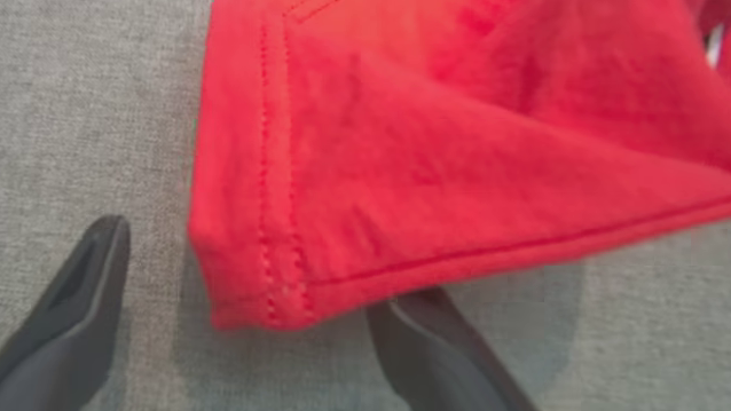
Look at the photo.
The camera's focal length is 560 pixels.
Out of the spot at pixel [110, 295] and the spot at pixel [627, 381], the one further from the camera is the spot at pixel [627, 381].
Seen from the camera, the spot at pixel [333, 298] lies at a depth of 9 centimeters.
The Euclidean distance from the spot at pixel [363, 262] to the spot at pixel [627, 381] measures 9 centimeters.
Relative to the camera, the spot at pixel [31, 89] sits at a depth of 14 centimeters.
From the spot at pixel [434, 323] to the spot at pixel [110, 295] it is 5 centimeters.
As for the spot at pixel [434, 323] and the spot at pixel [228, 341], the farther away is the spot at pixel [228, 341].
